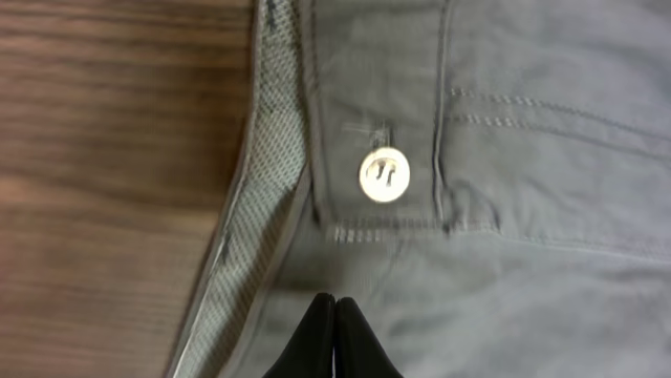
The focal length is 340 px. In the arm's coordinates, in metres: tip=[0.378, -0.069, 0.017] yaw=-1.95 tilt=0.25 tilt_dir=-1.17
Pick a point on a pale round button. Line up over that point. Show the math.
Pale round button: at (385, 167)
Going straight down, the gripper lands at: (323, 271)
Gap right in the image ≈ 0.020 m
Gap up in the image ≈ 0.036 m
Image right, in the arm's axes = (cos(yaw), sin(yaw)) = (cos(-1.95), sin(-1.95)) = (-0.370, -0.929)
Image up, in the arm's axes = (-sin(yaw), cos(yaw)) = (0.929, -0.370)
Move = gap right * image right + gap up * image up = 0.020 * (-0.370, -0.929) + 0.036 * (0.929, -0.370) = (0.026, -0.032) m
Goal = tip + move = (0.378, -0.069) + (0.026, -0.032) = (0.404, -0.101) m
Distance to move = sqrt(0.026^2 + (-0.032)^2) = 0.041 m
Lined up already (within 0.02 m)? 0.041 >= 0.02, so no
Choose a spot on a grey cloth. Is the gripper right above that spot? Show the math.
Grey cloth: at (501, 271)
Going straight down, the gripper lands at: (323, 271)
Gap right in the image ≈ 0.066 m
Gap up in the image ≈ -0.004 m
Image right, in the arm's axes = (cos(yaw), sin(yaw)) = (cos(-1.95), sin(-1.95)) = (-0.370, -0.929)
Image up, in the arm's axes = (-sin(yaw), cos(yaw)) = (0.929, -0.370)
Move = gap right * image right + gap up * image up = 0.066 * (-0.370, -0.929) + (-0.004) * (0.929, -0.370) = (-0.028, -0.060) m
Goal = tip + move = (0.378, -0.069) + (-0.028, -0.060) = (0.350, -0.129) m
Distance to move = sqrt((-0.028)^2 + (-0.060)^2) = 0.066 m
Lined up (within 0.02 m)? 0.066 >= 0.02, so no
